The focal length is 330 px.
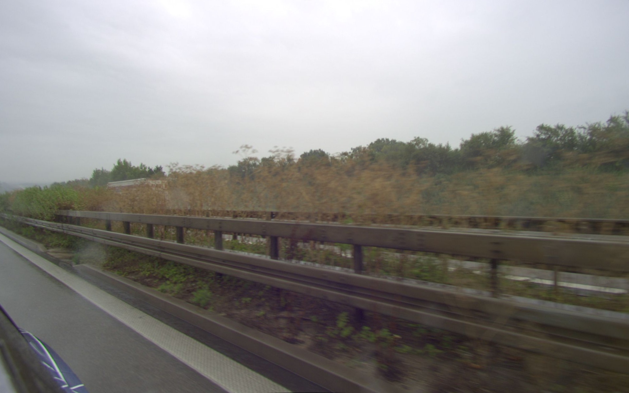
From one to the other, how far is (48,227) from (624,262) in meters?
15.6

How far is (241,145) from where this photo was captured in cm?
557

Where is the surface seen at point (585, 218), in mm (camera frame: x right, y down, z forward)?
(2126, 172, 2517)

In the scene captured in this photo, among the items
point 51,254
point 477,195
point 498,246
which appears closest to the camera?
point 498,246

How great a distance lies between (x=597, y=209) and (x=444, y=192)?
45.3 inches

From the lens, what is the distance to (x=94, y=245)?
10.8 meters

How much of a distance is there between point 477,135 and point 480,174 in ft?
88.3

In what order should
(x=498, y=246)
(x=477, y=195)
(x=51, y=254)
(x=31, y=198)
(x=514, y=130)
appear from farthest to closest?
(x=514, y=130)
(x=31, y=198)
(x=51, y=254)
(x=477, y=195)
(x=498, y=246)

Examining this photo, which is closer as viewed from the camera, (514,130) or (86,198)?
(86,198)

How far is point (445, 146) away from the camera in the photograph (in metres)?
29.6

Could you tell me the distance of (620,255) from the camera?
78.9 inches

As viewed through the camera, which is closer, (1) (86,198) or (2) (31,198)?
(1) (86,198)

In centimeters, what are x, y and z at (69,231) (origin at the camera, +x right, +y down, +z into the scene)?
(-754, 111, 1027)

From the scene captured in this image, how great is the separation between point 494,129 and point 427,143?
5441 mm

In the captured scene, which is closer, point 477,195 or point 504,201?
point 504,201

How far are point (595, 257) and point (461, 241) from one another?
81 centimetres

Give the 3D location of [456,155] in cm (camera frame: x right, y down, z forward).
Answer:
(1257, -333, 2804)

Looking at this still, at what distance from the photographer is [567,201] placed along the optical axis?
8.63ft

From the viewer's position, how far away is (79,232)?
9515 millimetres

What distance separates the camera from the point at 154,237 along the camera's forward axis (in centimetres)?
899

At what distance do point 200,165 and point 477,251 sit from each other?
534 cm

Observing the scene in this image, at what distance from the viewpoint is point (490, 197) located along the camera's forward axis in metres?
2.72

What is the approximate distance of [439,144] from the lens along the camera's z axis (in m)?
28.6
